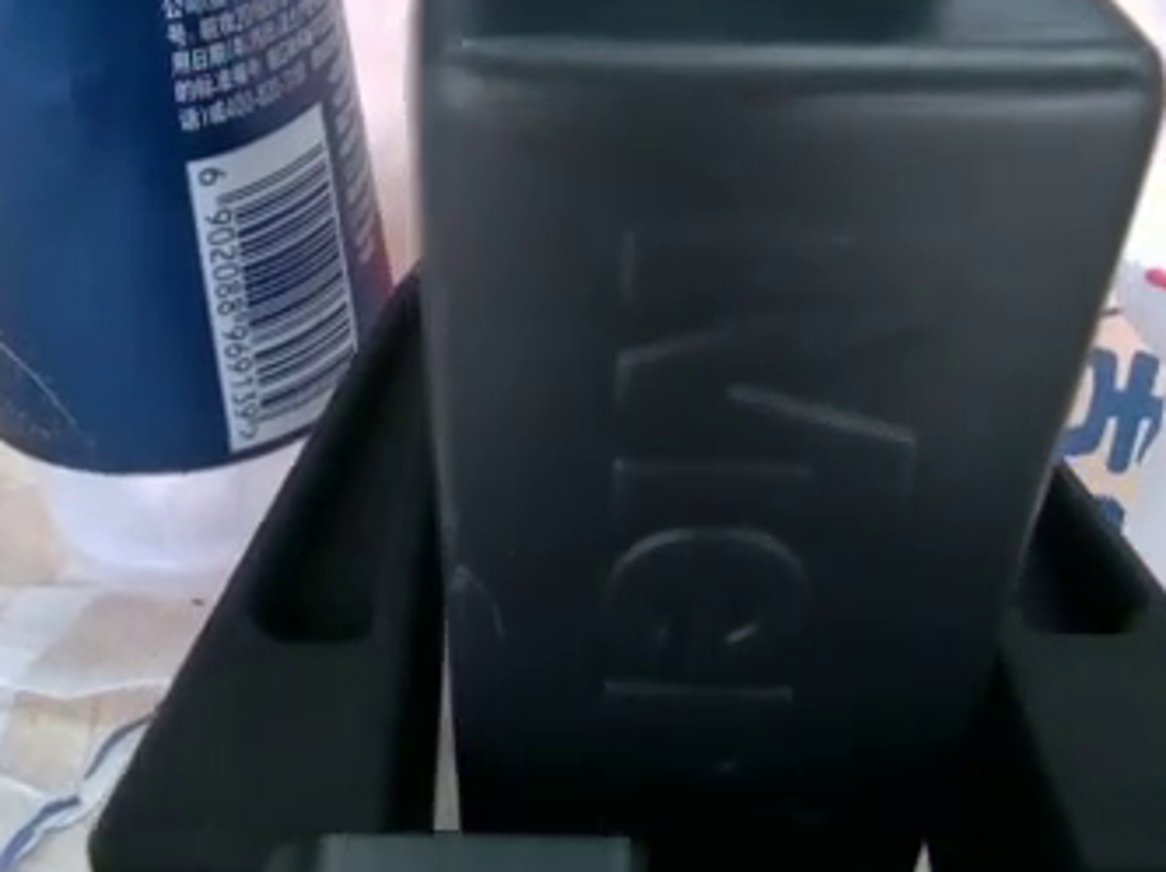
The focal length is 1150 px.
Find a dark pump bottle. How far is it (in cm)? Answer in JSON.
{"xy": [789, 96], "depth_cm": 5.3}
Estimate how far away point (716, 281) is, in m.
0.058
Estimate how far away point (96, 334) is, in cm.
12.8
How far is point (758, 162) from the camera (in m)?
0.054
